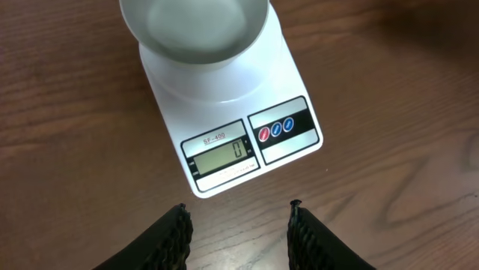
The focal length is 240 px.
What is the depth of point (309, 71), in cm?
29.3
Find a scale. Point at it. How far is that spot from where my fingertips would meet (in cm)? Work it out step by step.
Where the fingertips would meet: at (239, 221), depth ≈ 9.5 cm
Scale: at (235, 105), depth ≈ 25.1 cm
Ahead = object depth − fingertip depth = 25.1 − 9.5 = 15.6 cm
Right of the fingertips ≈ -0.6 cm
Down from the fingertips ≈ -6.5 cm
Total distance = √(ahead² + right² + down²) = √(15.6² + (-0.6)² + (-6.5)²) = 16.9 cm
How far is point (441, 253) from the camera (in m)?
0.29
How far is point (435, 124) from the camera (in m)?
0.31
